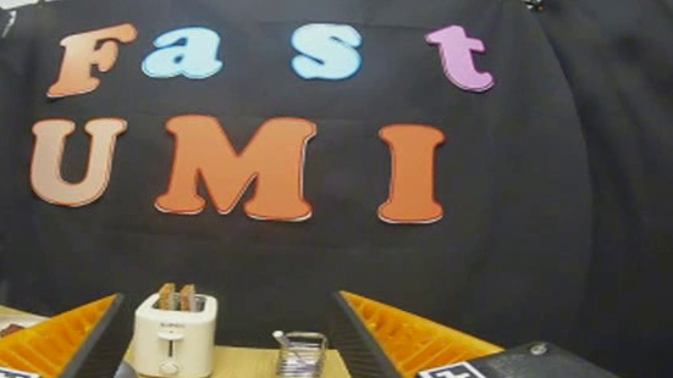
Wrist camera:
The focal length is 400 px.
<question>how far apart pixel x=332, y=60 and pixel x=274, y=296
Measure in cm. Just the number.</question>
<answer>68.8</answer>
<question>If you measured from the camera, how much farther would pixel x=55, y=233 be than pixel x=381, y=327? Measure in cm. Just the number.</question>
<answer>71.1</answer>
<question>Tell me the distance between the camera and pixel x=119, y=99. Measure in cm. Just the number.</question>
<answer>91.2</answer>
<question>Which is the more faraway one, pixel x=496, y=360 or pixel x=332, y=60?</question>
<answer>pixel x=332, y=60</answer>
